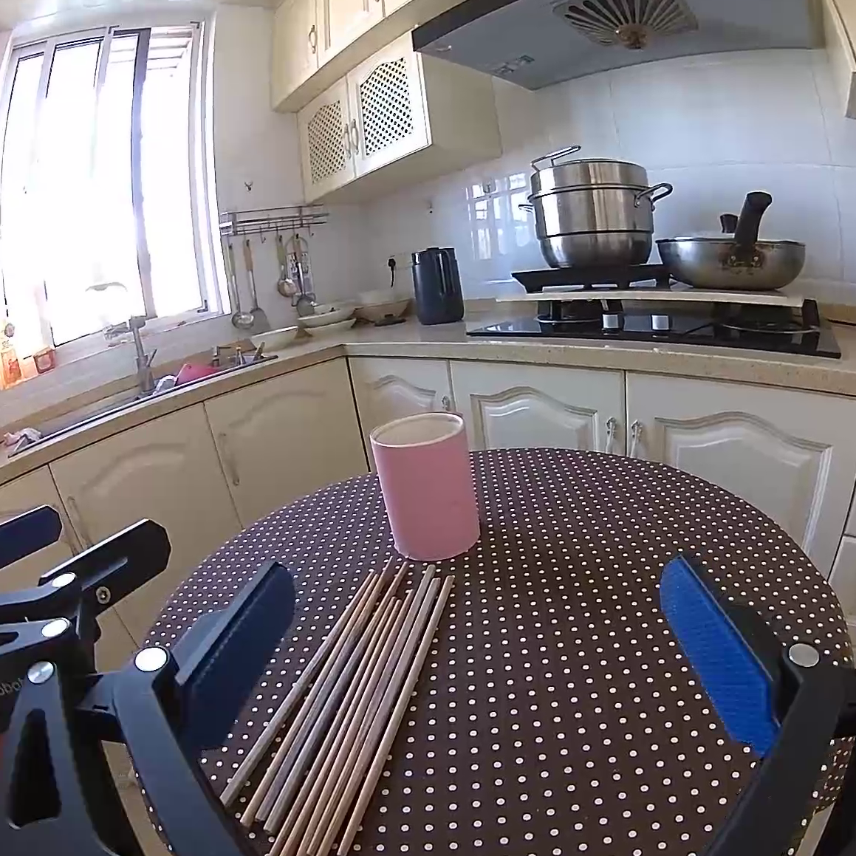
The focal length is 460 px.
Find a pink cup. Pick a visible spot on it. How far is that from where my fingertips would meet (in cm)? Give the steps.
Where the fingertips would meet: pixel (483, 558), depth ~ 12.9 cm
Pink cup: pixel (420, 453), depth ~ 35.6 cm
Forward = object depth - fingertip depth = 35.6 - 12.9 = 22.7 cm
Right of the fingertips ~ -4.7 cm
Down from the fingertips ~ -2.1 cm
Total distance = sqrt(forward**2 + right**2 + down**2) = sqrt(22.7**2 + (-4.7)**2 + (-2.1)**2) = 23.3 cm
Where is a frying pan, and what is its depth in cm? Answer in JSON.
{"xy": [732, 262], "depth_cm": 66.8}
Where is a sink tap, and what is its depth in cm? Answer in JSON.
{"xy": [133, 323], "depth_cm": 108.0}
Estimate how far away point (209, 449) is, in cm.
97.0
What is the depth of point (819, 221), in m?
0.800
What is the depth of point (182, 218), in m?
1.298
